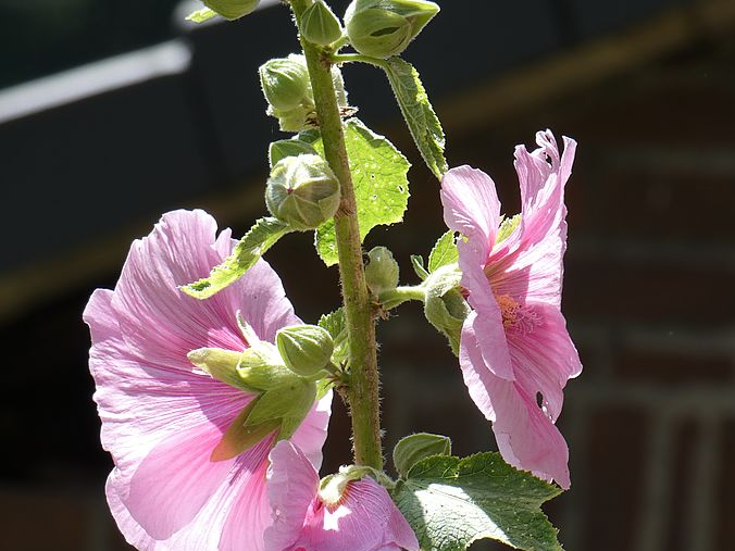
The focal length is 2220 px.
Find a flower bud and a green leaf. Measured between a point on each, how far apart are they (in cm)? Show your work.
Flower bud: at (303, 191), depth ≈ 55.5 cm
Green leaf: at (476, 505), depth ≈ 56.9 cm
Gap in the image plane ≈ 9.1 cm
Depth gap = 56.9 - 55.5 = 1.4 cm
Straight-line distance = √(gap in the image plane² + depth gap²) = √(9.1² + 1.4²) = 9.2 cm
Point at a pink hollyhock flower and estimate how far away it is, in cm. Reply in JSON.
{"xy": [187, 403], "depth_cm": 60.8}
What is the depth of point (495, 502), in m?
0.572
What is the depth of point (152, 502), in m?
0.593
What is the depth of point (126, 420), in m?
0.593
